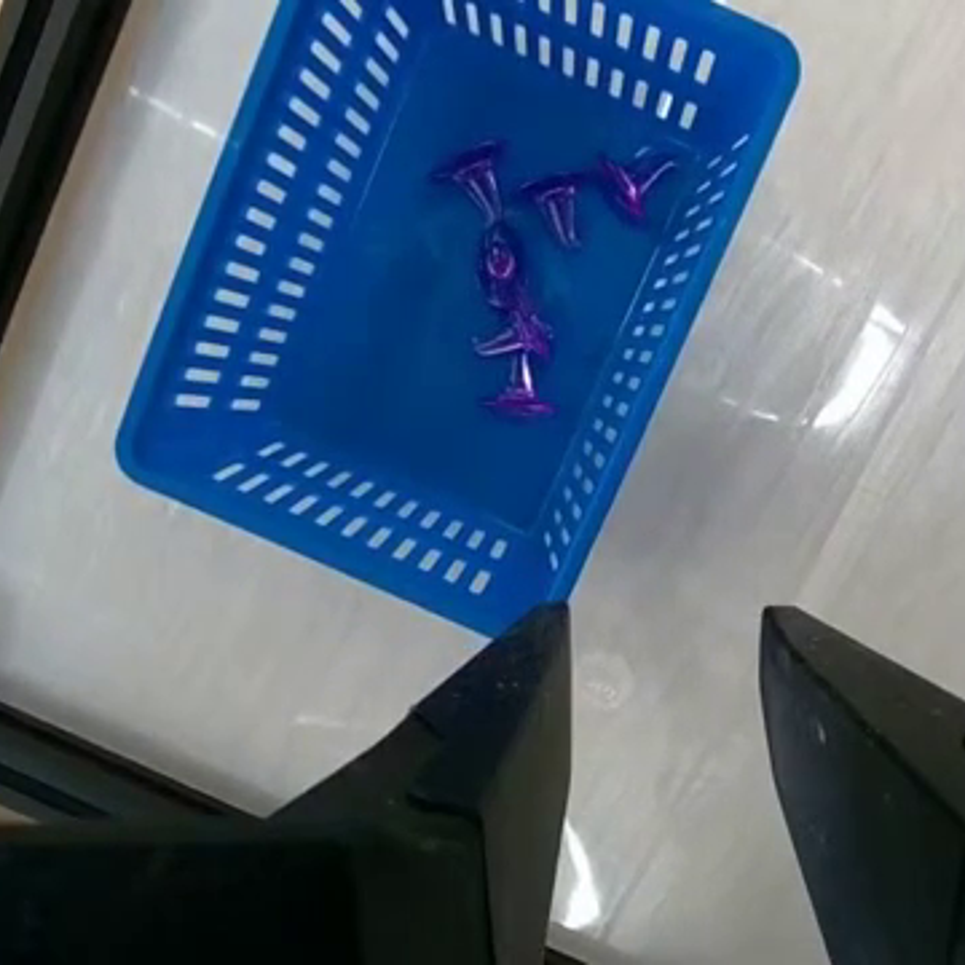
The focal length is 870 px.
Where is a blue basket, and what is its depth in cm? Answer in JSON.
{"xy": [309, 427], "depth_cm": 25.3}
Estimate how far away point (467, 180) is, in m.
0.244
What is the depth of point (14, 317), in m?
0.260
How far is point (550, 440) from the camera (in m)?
0.253
